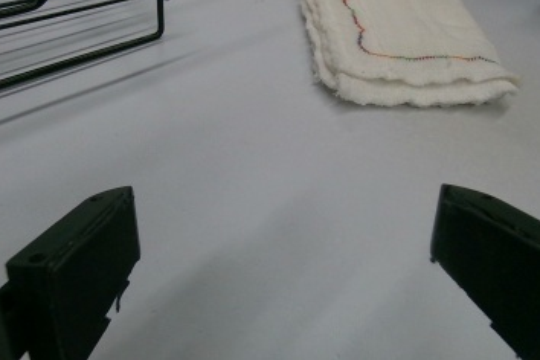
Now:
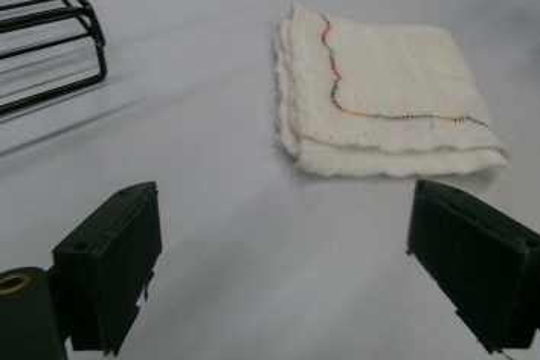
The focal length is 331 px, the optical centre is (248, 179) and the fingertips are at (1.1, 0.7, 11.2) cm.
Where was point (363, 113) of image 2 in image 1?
[388, 55]
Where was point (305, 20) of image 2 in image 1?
out of view
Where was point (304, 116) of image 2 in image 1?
[339, 56]
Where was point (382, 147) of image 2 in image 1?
[407, 80]
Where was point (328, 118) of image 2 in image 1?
[358, 59]
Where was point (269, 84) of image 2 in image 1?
[301, 40]
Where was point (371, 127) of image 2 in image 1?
[396, 65]
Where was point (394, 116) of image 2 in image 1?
[414, 57]
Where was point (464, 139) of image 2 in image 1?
[478, 73]
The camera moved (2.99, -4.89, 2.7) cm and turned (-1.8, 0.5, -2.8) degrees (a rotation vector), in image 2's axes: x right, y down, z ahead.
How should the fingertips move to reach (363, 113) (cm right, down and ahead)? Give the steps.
Same point in image 1: (388, 55)
Lens distortion: small
With the camera's turn undone = (388, 55) rotated by (1.8, -0.5, 2.8) degrees = (392, 51)
Shift in y = 51 - 113 = -62 px
Pixels from centre = 51 - 179 = -128 px
Depth = (focal length * move down - pixels from centre * move ahead) / shift = (331 * (-4.89) - (-128) * 2.7) / (-62) = (-1618.59 - (-345.6)) / (-62) = -1272.99 / (-62) = 20.5 cm
Right of the camera = (x - centre x) * depth / focal length = (363 - 248) * 20.5 / 331 = 7.1 cm
Down from the camera = (y - centre y) * depth / focal length = (113 - 179) * 20.5 / 331 = -4.1 cm
Offset = (right, down, depth) - fingertips = (7.1, -4.1, 20.5) - (1.1, 0.7, 11.2) = (6.0, -4.8, 9.3) cm
Between the fingers? no
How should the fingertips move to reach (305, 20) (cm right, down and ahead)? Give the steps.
Same point in image 1: out of view, so can't triangulate
Estimated depth ~ 24.7 cm
Right of the camera = (x - centre x) * depth / focal length = (305 - 248) * 24.7 / 331 = 4.3 cm
Down from the camera = (y - centre y) * depth / focal length = (20 - 179) * 24.7 / 331 = -11.9 cm
Offset = (right, down, depth) - fingertips = (4.3, -11.9, 24.7) - (1.1, 0.7, 11.2) = (3.2, -12.6, 13.5) cm
Between the fingers? no
